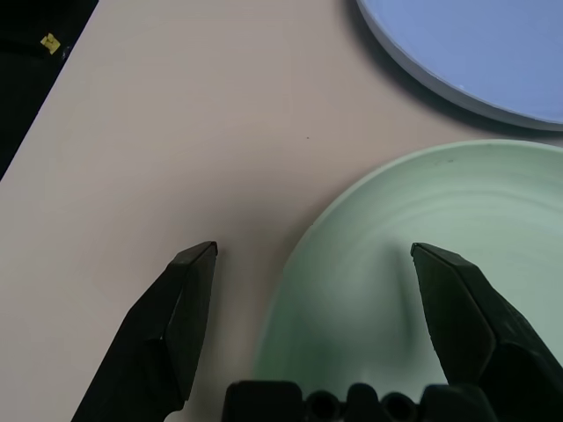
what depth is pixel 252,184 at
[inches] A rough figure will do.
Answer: approx. 6 inches
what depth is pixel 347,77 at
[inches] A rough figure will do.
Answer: approx. 7 inches
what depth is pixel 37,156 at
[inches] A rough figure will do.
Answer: approx. 6 inches
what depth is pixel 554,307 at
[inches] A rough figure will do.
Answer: approx. 6 inches
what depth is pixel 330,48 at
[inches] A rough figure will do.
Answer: approx. 7 inches
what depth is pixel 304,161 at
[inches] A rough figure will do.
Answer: approx. 6 inches
